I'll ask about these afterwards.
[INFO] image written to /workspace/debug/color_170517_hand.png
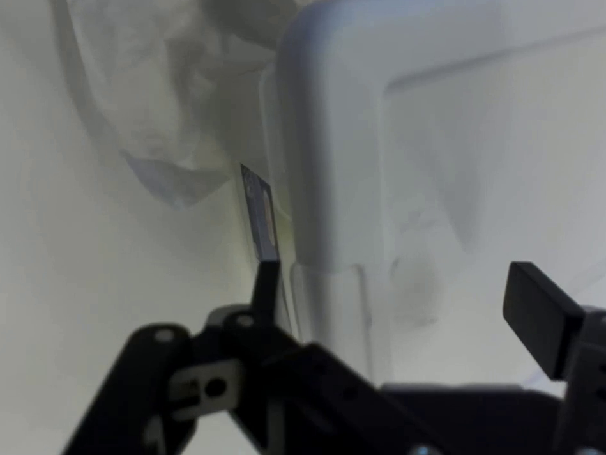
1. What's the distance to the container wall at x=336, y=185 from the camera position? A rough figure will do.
Its depth is about 13 cm.
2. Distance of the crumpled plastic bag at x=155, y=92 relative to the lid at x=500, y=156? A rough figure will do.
About 15 cm apart.
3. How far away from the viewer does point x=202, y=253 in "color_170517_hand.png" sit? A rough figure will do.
It's roughly 25 cm from the lens.
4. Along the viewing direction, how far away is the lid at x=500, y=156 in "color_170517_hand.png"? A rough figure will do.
19 cm.
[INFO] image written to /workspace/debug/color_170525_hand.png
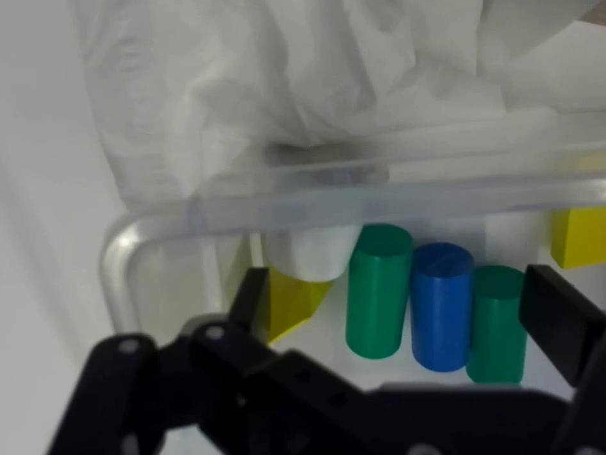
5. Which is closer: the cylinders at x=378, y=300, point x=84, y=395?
Pretty sure it's point x=84, y=395.
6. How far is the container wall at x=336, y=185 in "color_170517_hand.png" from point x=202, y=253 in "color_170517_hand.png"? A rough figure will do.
Roughly 13 cm in a straight line.
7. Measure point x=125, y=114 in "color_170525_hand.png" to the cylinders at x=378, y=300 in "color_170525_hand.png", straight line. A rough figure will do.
It's about 14 cm.
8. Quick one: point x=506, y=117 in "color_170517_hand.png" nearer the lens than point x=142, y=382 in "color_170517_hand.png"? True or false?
false
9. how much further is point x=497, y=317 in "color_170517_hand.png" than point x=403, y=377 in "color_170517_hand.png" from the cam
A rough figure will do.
My estimate is 3 cm.
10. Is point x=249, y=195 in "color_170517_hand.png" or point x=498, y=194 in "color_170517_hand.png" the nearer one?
The closer one is point x=498, y=194 in "color_170517_hand.png".
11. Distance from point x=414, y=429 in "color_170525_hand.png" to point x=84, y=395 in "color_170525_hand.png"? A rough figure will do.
About 6 cm.
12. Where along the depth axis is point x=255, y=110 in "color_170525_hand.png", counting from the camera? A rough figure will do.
The depth is 20 cm.
